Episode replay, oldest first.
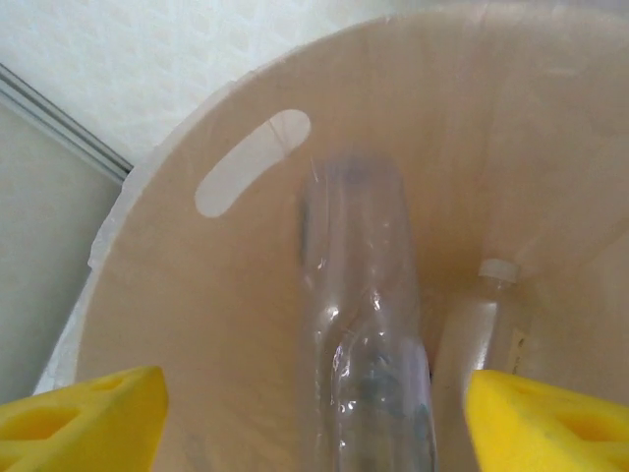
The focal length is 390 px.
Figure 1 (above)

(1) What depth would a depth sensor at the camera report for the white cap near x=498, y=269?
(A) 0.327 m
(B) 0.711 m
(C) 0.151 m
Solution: (A) 0.327 m
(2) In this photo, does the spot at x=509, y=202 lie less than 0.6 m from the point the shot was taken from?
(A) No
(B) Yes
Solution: (B) Yes
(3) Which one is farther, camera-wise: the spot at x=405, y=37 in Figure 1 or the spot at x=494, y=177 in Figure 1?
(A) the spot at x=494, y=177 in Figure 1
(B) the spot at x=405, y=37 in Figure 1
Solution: (A) the spot at x=494, y=177 in Figure 1
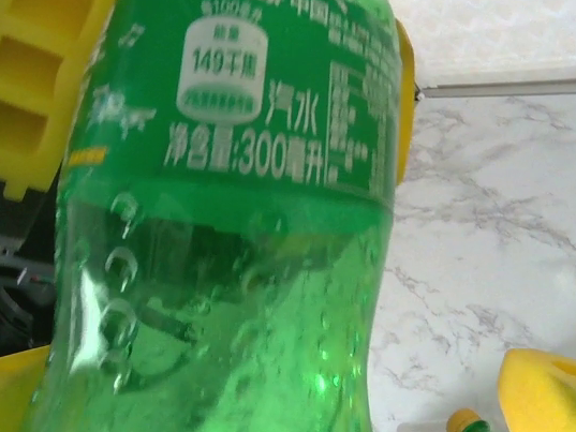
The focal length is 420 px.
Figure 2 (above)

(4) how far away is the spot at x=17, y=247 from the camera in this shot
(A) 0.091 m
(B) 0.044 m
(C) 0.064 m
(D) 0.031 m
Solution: (A) 0.091 m
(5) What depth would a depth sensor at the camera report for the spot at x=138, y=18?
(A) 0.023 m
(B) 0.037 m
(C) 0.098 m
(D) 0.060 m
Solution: (D) 0.060 m
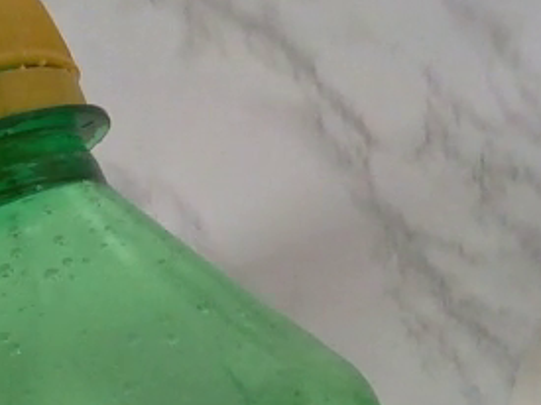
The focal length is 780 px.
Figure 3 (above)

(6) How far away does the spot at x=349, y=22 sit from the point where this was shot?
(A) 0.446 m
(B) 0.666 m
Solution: (A) 0.446 m
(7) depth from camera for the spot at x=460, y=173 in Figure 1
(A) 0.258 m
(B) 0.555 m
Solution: (A) 0.258 m
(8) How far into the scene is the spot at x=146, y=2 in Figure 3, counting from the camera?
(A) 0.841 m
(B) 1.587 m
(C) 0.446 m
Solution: (C) 0.446 m
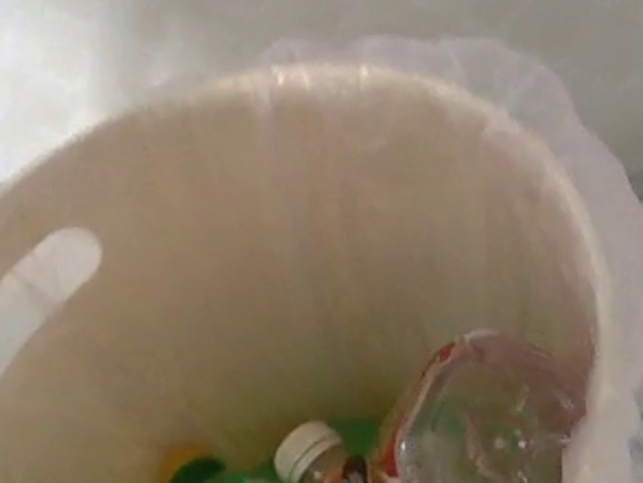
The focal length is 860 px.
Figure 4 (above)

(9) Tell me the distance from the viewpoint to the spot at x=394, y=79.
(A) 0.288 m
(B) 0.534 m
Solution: (A) 0.288 m
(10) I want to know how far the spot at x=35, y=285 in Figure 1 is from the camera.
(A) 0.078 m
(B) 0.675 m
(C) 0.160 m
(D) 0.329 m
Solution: (B) 0.675 m
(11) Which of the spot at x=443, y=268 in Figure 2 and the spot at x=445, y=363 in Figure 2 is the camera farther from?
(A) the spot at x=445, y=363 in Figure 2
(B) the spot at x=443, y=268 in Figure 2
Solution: (B) the spot at x=443, y=268 in Figure 2
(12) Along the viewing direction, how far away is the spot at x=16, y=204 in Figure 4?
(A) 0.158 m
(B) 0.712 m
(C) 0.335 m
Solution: (C) 0.335 m
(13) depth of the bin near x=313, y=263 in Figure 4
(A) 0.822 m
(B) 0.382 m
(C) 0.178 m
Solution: (B) 0.382 m
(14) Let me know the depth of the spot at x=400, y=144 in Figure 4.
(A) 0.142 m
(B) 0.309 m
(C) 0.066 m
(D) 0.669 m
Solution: (B) 0.309 m
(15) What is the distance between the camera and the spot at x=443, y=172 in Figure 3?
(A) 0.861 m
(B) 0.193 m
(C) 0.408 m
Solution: (C) 0.408 m
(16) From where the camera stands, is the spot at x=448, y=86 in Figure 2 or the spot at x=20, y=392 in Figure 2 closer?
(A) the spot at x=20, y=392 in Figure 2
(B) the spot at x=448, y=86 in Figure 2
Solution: (A) the spot at x=20, y=392 in Figure 2
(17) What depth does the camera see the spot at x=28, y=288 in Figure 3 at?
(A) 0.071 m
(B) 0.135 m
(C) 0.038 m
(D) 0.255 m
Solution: (A) 0.071 m
